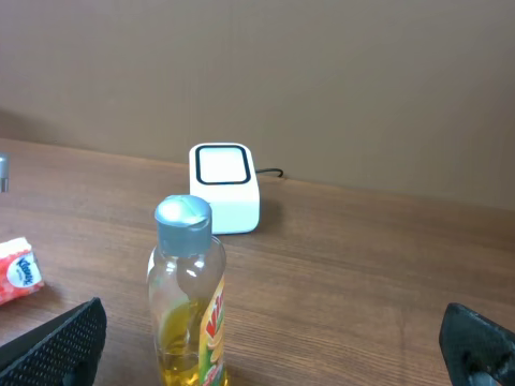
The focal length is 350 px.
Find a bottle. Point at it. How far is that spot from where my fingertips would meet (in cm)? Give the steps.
Where the fingertips would meet: pixel (272, 319), depth: about 9.5 cm
Bottle: pixel (187, 272), depth: about 19.4 cm
Ahead = object depth - fingertip depth = 19.4 - 9.5 = 9.9 cm
Right of the fingertips: about -4.8 cm
Down from the fingertips: about 1.0 cm
Total distance = sqrt(ahead^2 + right^2 + down^2) = sqrt(9.9^2 + (-4.8)^2 + 1.0^2) = 11.0 cm
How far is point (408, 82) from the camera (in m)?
0.535
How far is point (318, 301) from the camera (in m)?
0.361
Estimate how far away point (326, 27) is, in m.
0.527
